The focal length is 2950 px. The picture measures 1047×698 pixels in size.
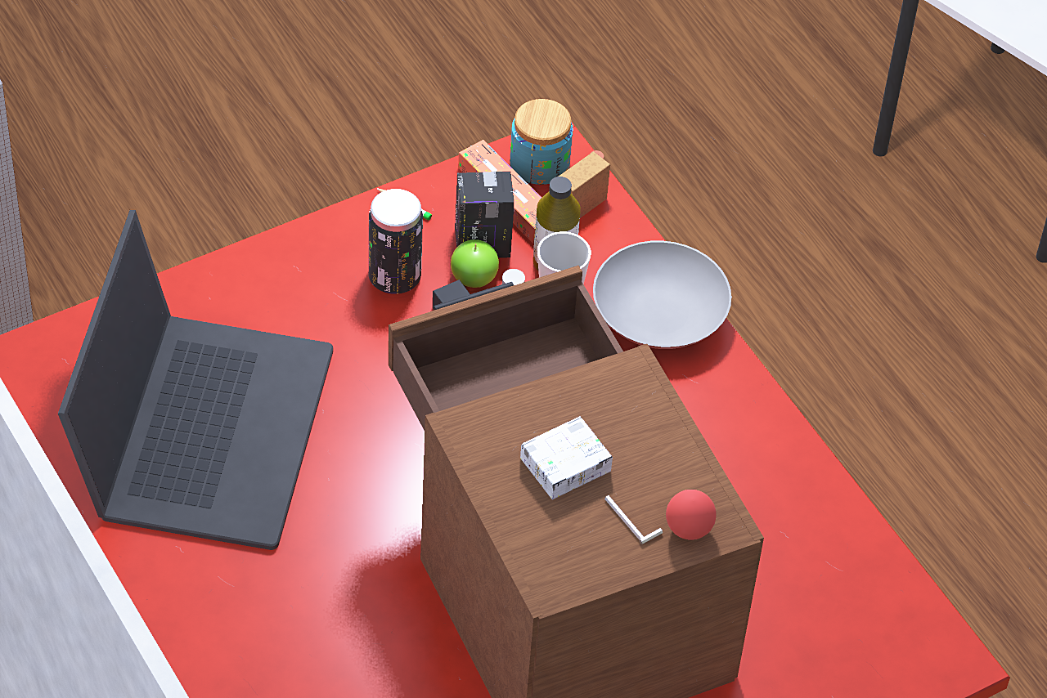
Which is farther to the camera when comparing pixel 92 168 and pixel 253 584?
pixel 92 168

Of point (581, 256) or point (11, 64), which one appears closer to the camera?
point (581, 256)

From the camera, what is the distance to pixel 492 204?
4.03m

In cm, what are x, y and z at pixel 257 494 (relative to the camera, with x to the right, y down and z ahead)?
(-34.6, 18.9, 382.9)

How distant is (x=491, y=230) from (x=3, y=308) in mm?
1355

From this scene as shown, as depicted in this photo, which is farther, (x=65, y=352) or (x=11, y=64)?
(x=11, y=64)

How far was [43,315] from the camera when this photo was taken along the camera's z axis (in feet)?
17.14

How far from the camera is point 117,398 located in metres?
3.82

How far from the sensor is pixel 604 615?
3433mm

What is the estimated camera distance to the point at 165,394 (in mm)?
3925

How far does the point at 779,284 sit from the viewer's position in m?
5.35

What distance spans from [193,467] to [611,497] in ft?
2.12

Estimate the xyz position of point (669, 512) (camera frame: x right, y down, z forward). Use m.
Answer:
(0.170, 0.191, 3.431)

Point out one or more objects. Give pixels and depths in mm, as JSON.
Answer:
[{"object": "ball", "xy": [690, 514], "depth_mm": 3415}]

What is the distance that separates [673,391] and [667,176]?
1.95m

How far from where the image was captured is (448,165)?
4.22 metres

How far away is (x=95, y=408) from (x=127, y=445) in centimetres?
13.6

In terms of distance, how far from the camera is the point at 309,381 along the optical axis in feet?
12.96
